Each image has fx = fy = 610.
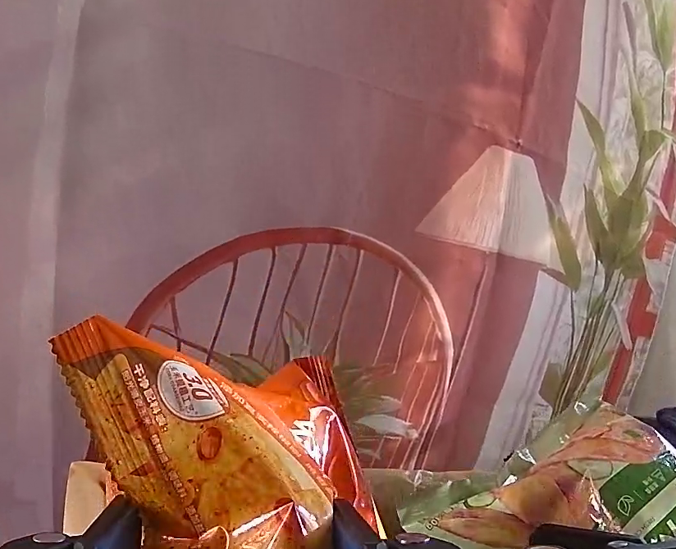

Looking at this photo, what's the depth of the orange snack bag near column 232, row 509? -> 124 millimeters, roughly.
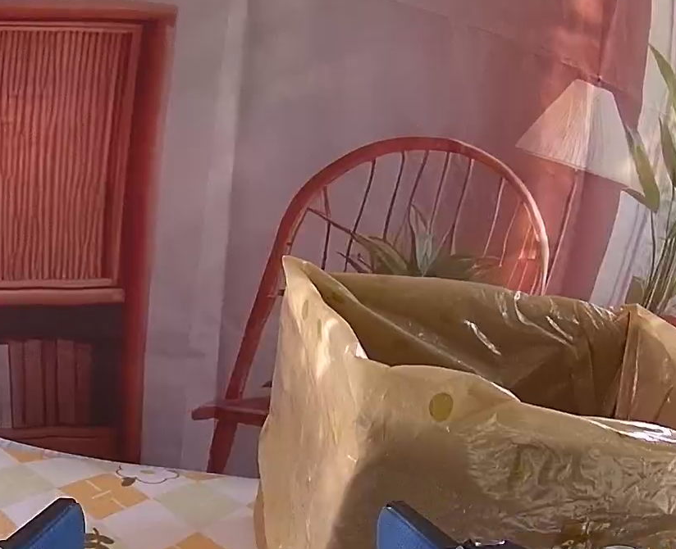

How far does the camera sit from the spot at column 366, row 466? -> That's 227 millimeters.
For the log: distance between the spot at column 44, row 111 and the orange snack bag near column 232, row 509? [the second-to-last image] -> Around 378 millimeters, point to point.
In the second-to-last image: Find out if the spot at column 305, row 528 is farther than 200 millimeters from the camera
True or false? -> False
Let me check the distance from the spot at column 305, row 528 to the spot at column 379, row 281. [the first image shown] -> Just about 491 millimeters.
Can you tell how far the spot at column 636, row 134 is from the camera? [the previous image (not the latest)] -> That's 813 millimeters.
